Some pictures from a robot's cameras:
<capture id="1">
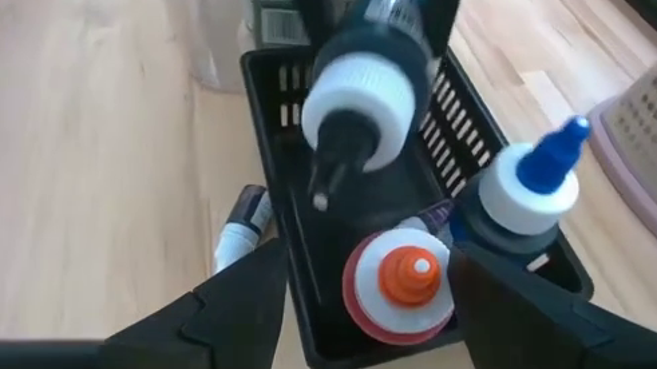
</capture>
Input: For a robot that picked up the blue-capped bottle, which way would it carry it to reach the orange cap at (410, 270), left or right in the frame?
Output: Left
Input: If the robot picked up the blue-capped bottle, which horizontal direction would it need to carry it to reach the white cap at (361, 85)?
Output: Left
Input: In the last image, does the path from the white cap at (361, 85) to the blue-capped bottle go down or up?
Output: Down
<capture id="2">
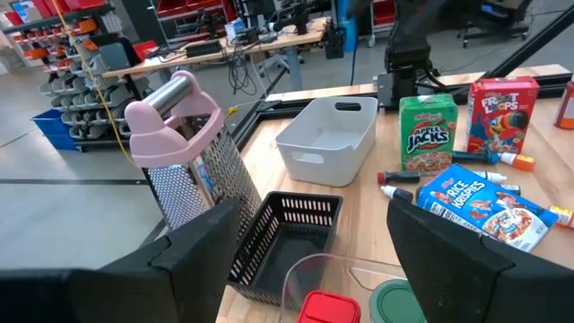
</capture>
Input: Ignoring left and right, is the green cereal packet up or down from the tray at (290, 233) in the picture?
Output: Up
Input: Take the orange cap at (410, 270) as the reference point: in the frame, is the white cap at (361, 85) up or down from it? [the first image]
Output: Up
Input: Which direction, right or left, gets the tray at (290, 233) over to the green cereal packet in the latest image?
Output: Right
